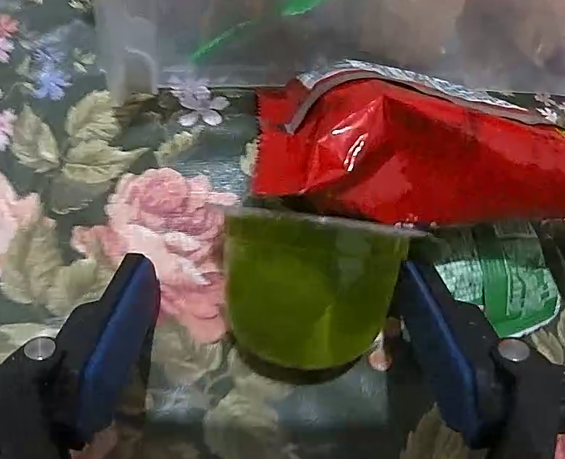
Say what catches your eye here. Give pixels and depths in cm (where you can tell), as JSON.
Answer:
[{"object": "red foil bag", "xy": [422, 156], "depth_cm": 9.5}, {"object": "green jelly cup", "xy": [310, 301], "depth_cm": 10.1}, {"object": "clear plastic bin", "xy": [350, 5]}]

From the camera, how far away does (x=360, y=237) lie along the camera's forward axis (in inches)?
3.75

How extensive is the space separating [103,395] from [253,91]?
0.122 meters

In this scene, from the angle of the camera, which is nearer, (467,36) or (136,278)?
(136,278)

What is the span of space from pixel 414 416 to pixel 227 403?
5.4 centimetres

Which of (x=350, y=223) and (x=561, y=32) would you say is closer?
(x=350, y=223)

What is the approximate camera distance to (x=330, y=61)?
0.507 feet

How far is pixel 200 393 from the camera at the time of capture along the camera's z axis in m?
0.117

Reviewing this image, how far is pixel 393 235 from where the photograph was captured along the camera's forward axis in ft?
0.316

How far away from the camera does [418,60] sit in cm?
16.1

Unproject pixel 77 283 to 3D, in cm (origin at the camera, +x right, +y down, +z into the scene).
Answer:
(-6.1, 1.8, 12.2)

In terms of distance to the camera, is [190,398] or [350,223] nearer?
[350,223]

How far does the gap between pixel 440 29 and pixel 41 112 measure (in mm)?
154

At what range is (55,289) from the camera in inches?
4.70

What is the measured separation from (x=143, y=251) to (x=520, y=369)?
0.106 meters

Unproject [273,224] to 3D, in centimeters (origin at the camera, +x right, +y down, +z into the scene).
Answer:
(-0.2, -0.1, 9.8)

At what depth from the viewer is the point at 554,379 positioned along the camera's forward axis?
69 millimetres

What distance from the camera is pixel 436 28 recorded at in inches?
5.64
